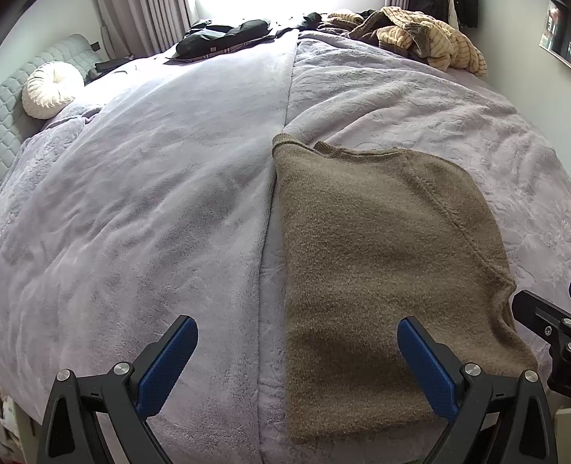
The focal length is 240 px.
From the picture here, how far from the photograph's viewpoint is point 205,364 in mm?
159

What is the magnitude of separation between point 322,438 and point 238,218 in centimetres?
20.8

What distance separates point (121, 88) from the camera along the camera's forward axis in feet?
1.837

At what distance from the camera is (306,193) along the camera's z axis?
7.70 inches

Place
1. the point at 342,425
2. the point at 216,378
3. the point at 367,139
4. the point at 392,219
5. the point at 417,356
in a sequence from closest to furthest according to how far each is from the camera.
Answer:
the point at 417,356, the point at 342,425, the point at 216,378, the point at 392,219, the point at 367,139

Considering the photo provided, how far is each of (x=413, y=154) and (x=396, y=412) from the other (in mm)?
251

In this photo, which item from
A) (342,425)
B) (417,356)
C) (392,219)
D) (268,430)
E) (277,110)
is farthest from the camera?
(277,110)

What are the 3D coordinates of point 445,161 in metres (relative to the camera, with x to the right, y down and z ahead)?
(0.188, -0.087, 0.232)

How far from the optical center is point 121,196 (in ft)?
0.878

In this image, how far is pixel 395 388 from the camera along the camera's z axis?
0.371 ft

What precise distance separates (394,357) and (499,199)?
11.51 inches

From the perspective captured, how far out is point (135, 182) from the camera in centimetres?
28.0

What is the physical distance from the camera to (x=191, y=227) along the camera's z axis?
0.238 meters

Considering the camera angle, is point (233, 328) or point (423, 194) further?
point (423, 194)

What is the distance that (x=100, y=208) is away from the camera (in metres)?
0.263

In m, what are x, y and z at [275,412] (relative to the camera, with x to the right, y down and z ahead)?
(-0.009, 0.124, 0.133)

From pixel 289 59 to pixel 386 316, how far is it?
631 mm

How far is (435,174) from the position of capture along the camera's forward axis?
213 millimetres

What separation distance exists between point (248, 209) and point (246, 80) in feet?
1.190

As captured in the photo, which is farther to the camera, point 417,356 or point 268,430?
point 268,430

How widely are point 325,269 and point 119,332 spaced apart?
0.606 ft

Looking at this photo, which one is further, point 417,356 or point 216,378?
point 216,378

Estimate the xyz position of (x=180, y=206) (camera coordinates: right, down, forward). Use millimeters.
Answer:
(-114, -29, 246)
